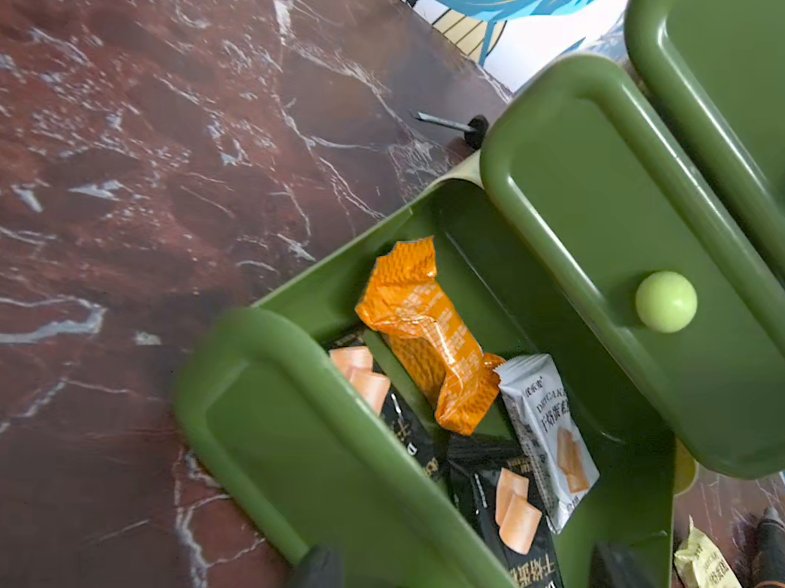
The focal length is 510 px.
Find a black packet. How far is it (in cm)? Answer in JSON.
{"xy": [478, 456], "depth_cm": 22.1}
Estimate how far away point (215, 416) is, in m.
0.147
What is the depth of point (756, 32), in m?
0.174
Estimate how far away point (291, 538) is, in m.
0.155
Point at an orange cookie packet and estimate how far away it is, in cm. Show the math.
Position in the image: (408, 309)
Endpoints: (383, 256), (479, 421)
Size in the image = sqrt((479 - 383)^2 + (421 - 256)^2) = 191 px
True size ≈ 8.4 cm
Depth = focal length * true size / size in the image = 510 * 8.4 / 191 = 22.4 cm
